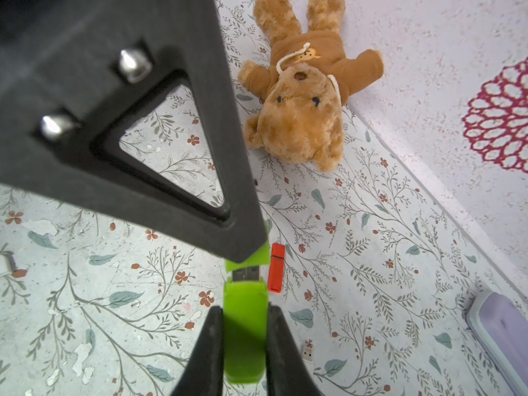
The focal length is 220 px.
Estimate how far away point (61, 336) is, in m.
0.204
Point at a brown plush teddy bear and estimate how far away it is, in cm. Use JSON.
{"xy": [305, 87], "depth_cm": 28.1}
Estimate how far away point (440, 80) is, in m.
0.385
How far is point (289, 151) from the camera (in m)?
0.300
